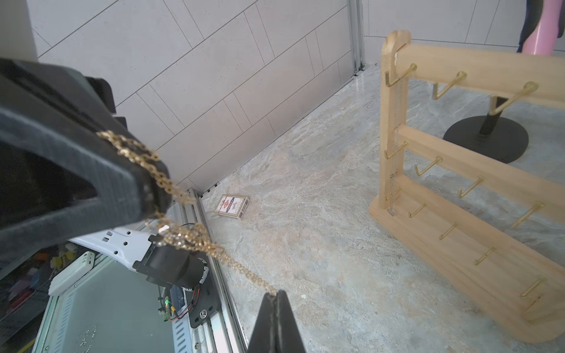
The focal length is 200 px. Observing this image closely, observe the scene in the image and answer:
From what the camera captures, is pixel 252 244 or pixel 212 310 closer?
pixel 212 310

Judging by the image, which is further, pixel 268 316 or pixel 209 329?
pixel 209 329

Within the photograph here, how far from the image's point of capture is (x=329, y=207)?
0.44 metres

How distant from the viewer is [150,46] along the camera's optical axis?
0.47 metres

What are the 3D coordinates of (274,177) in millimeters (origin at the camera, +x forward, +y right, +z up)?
(570, 2, 24)

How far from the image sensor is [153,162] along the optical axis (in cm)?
6.9

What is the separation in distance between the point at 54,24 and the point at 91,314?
2.181ft

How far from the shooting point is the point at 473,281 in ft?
0.90

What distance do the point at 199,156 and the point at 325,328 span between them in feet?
1.87

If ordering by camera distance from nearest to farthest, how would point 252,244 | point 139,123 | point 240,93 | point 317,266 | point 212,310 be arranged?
point 317,266 → point 212,310 → point 252,244 → point 139,123 → point 240,93

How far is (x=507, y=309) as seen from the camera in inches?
9.93

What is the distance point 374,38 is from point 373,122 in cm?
30.1

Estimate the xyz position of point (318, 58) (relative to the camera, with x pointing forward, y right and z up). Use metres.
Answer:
(0.668, 0.152, 0.404)

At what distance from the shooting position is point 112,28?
427 millimetres

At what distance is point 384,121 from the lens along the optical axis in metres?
0.24

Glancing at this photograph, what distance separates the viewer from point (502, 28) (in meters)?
0.39

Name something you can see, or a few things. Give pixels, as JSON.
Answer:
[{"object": "necklace", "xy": [189, 235]}]

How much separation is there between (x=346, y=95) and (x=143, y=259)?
0.69 metres
